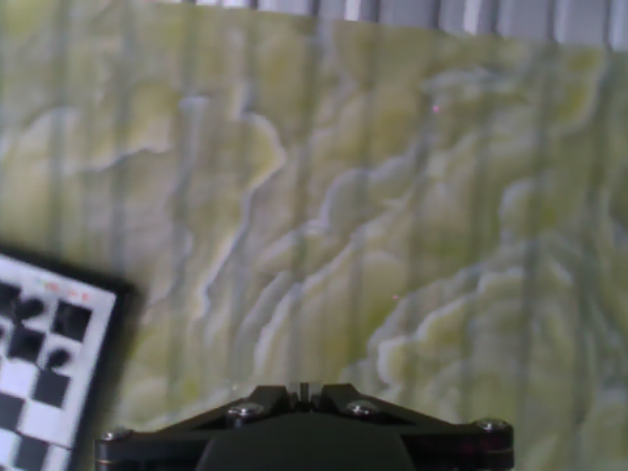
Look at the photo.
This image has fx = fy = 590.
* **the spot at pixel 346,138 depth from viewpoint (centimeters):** 39.2
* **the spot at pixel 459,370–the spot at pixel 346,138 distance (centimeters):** 17.8
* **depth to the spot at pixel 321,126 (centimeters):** 39.0
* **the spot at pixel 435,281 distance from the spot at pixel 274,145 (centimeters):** 14.3
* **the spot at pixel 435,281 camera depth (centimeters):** 40.4
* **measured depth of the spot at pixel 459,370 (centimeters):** 41.0
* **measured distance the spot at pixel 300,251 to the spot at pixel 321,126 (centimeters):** 8.5
